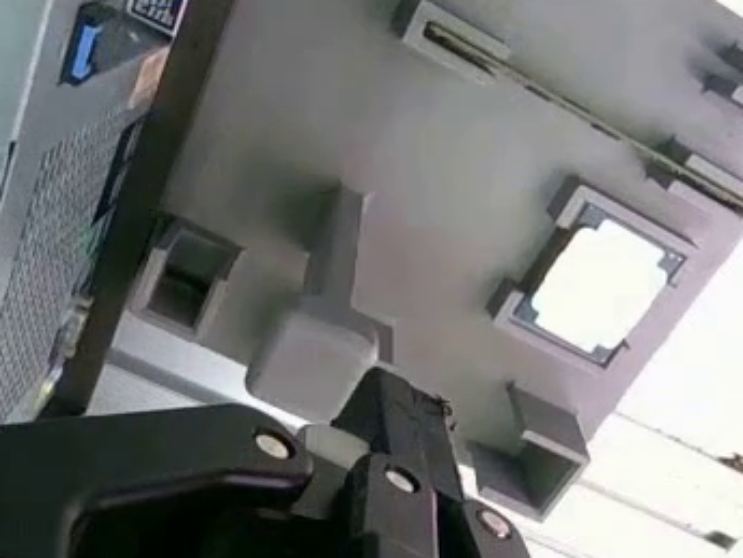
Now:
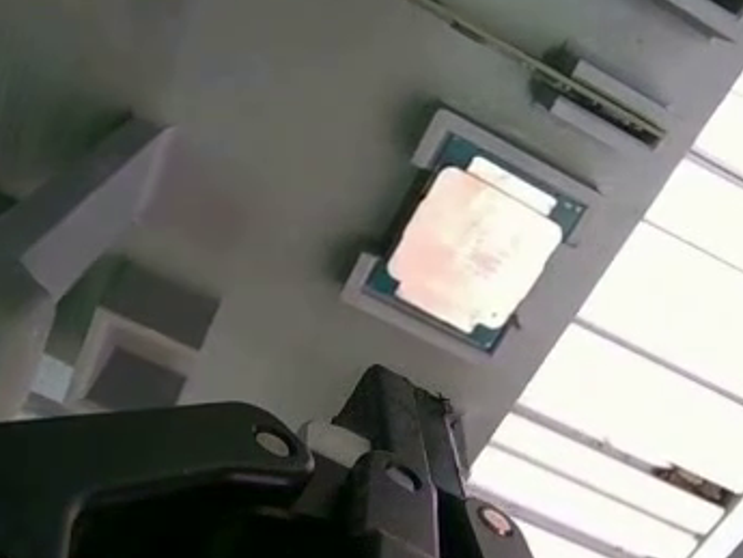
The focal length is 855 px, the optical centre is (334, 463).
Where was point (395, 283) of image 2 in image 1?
[535, 313]
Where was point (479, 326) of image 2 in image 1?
[598, 347]
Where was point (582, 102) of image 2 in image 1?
[689, 183]
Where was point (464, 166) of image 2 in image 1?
[595, 227]
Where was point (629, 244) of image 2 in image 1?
[710, 285]
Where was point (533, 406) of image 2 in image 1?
[628, 408]
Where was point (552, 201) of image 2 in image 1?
[661, 253]
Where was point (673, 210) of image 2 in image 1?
out of view
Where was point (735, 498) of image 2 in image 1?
out of view
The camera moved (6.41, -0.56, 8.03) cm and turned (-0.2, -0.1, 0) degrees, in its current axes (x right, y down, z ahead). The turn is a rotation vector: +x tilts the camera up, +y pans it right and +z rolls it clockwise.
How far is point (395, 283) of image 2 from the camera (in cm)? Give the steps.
Match in image 1: (535, 313)
Lens distortion: small
Corrected for the turn = (535, 313) rotated by (0.2, 0.1, 0) degrees = (537, 310)
Parallax in x = 537 - 395 = 142 px
Pixels from centre = 537 - 334 = 203 px
Depth = (focal length · move right - pixels from centre · move ahead) / parallax = (855 · 6.41 - 203 · 8.03) / 142 = (5480.55 - 1630.09) / 142 = 3850.46 / 142 = 27.1 cm
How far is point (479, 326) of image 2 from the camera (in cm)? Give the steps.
Match in image 1: (598, 347)
Lens distortion: small
Corrected for the turn = (598, 347) rotated by (0.2, 0.1, 0) degrees = (600, 344)
Parallax in x = 600 - 479 = 121 px
Pixels from centre = 600 - 334 = 266 px
Depth = (focal length · move right - pixels from centre · move ahead) / parallax = (855 · 6.41 - 266 · 8.03) / 121 = (5480.55 - 2135.98) / 121 = 3344.57 / 121 = 27.6 cm
